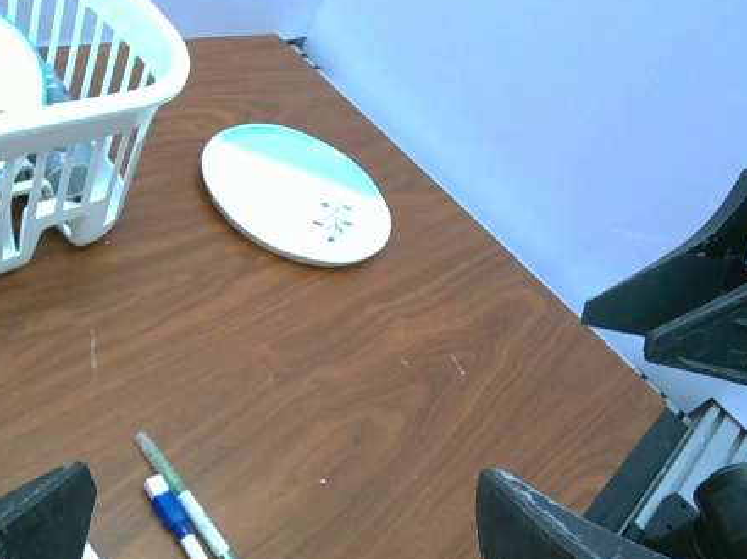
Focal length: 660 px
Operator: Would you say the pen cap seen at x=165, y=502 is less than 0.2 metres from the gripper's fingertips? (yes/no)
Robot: no
